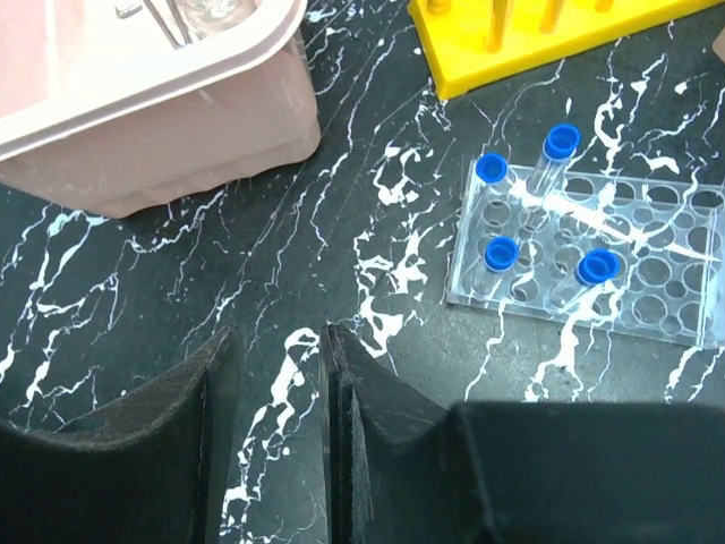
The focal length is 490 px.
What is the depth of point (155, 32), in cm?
38.8
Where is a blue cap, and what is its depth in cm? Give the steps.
Location: (561, 144)
Endpoints: (552, 158), (571, 125)
Apparent span = sqrt((571 - 552)^2 + (158 - 125)^2) = 38 px
True span: about 1.6 cm
Distance from the camera = focal length * true span / apparent span = 490 * 1.6 / 38 = 20.6 cm
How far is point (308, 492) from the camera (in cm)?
28.6
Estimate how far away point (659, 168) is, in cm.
27.4
